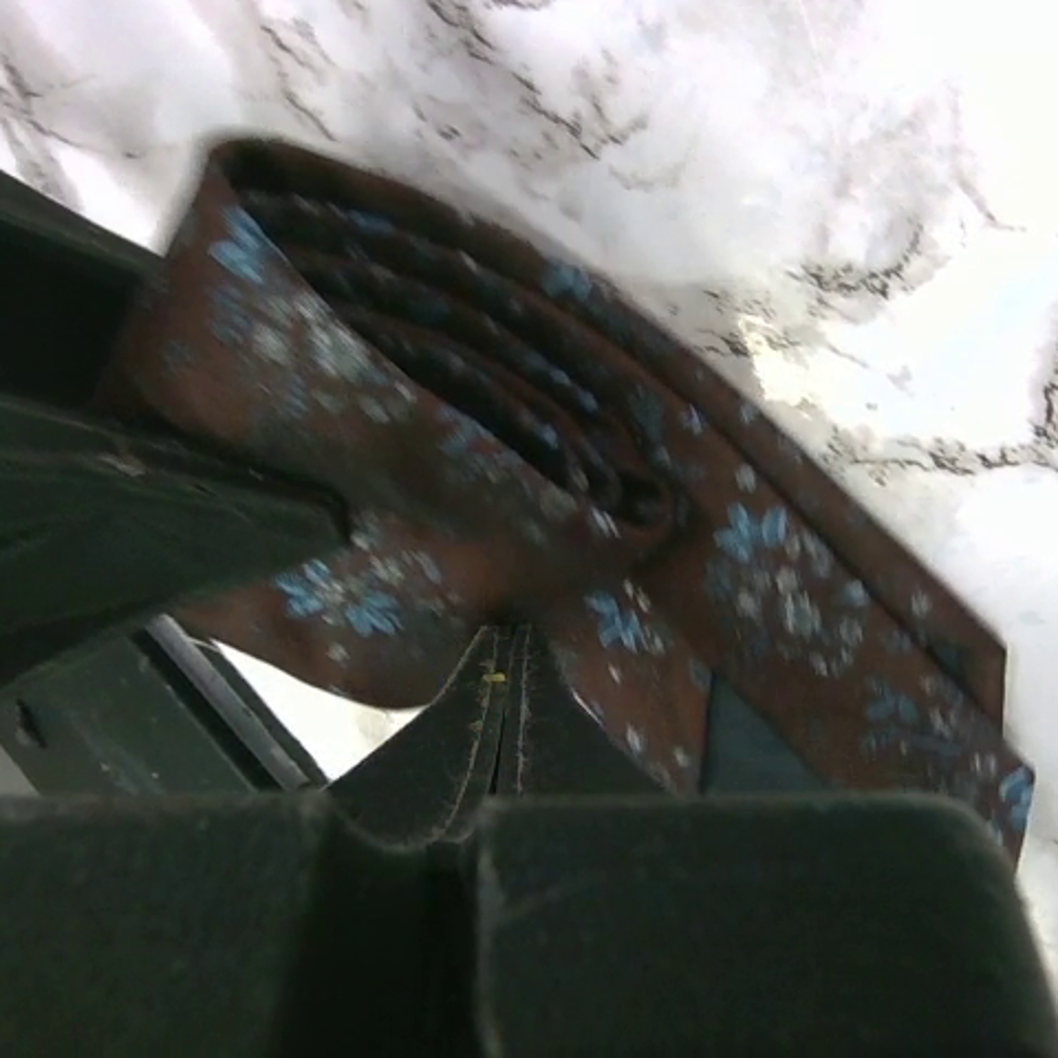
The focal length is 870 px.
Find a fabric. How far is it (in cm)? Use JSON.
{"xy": [547, 468], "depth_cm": 14.0}
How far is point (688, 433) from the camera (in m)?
0.153
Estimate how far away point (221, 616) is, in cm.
14.7
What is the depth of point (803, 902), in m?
0.031
